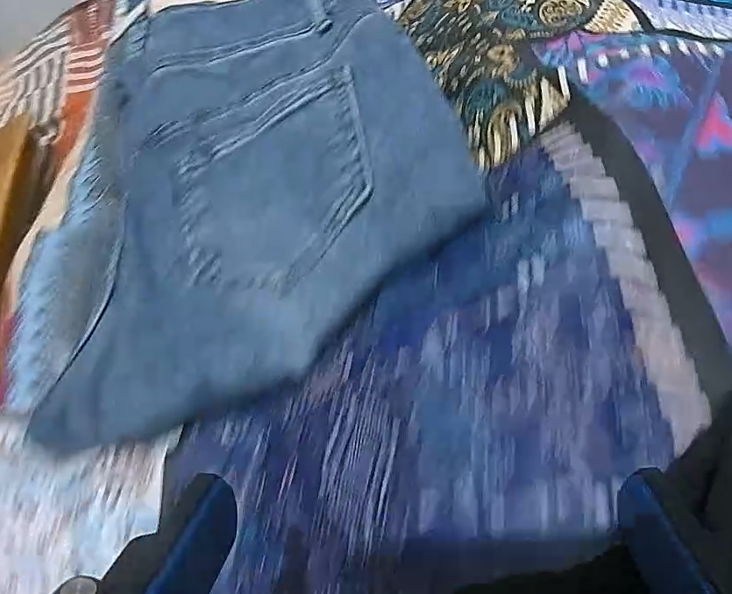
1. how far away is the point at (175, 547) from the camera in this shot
Around 8.3 centimeters.
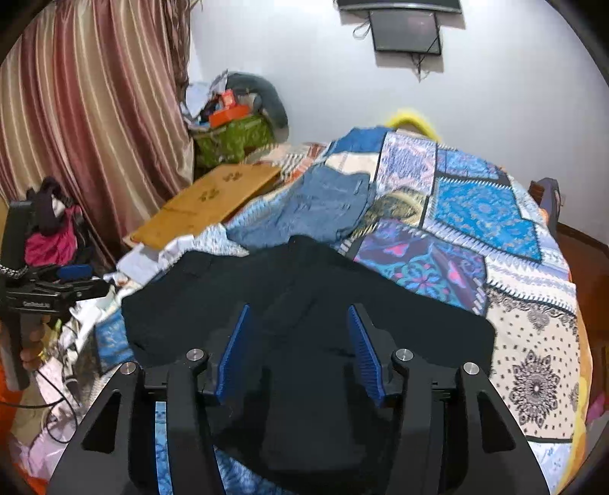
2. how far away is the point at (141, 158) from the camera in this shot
Around 124.1 centimeters.
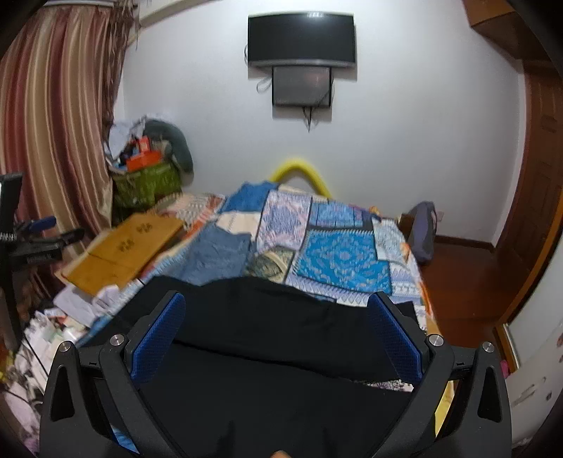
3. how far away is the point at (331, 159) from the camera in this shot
Around 147.9 centimeters.
